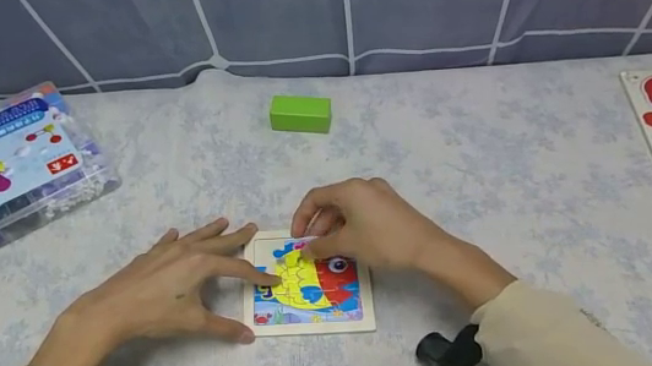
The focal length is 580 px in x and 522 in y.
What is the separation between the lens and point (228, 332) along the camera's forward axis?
456 millimetres

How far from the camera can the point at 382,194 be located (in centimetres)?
45.0

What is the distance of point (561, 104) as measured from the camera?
62.8cm

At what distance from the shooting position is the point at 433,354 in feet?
1.43

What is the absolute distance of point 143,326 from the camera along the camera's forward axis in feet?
1.33

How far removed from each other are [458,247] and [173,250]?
0.22 metres

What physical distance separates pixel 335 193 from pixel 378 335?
13.5cm

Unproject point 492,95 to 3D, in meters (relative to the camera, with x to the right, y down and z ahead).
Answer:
(0.175, -0.104, 0.635)

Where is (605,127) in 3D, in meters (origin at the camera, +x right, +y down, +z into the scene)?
(0.277, -0.062, 0.608)

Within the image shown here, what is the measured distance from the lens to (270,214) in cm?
54.7

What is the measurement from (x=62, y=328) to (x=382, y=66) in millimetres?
453

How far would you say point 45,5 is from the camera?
0.55 m

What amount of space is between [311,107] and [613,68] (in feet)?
1.08

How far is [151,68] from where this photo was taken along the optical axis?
662 mm

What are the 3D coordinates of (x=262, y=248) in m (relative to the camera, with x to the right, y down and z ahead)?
(-0.059, 0.067, 0.529)

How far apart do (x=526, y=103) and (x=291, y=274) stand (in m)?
0.32

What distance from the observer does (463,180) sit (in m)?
0.57
